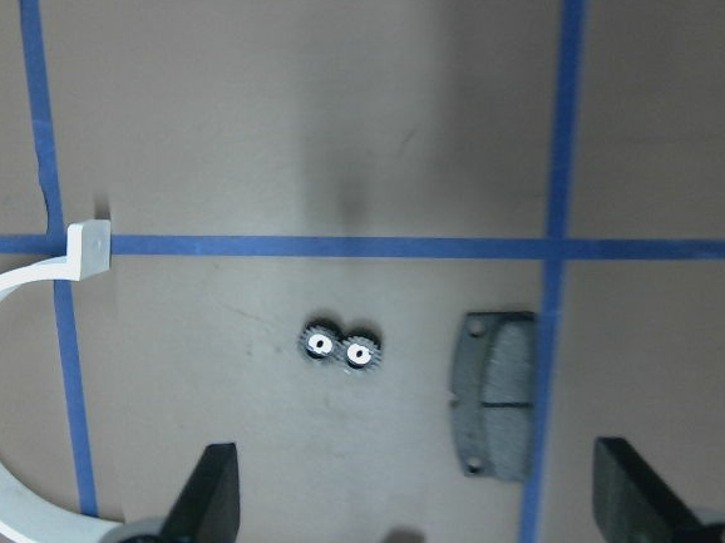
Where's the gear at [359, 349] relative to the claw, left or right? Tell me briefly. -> The gear at [359, 349] lies to the gripper's left.
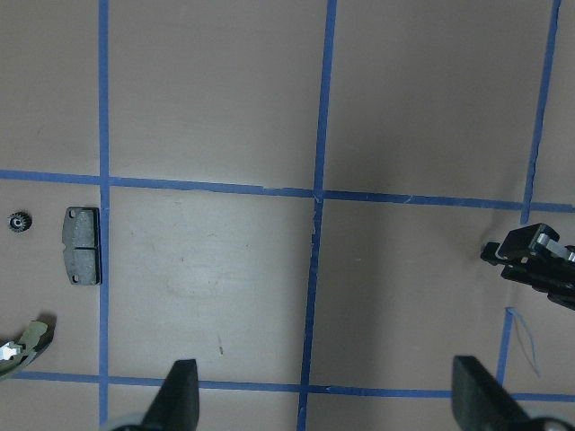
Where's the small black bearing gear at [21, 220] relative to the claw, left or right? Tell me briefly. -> The small black bearing gear at [21, 220] lies to the gripper's left.
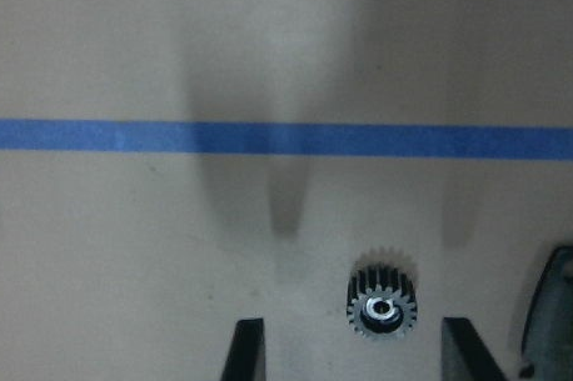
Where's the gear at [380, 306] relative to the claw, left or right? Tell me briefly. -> The gear at [380, 306] lies to the gripper's right.
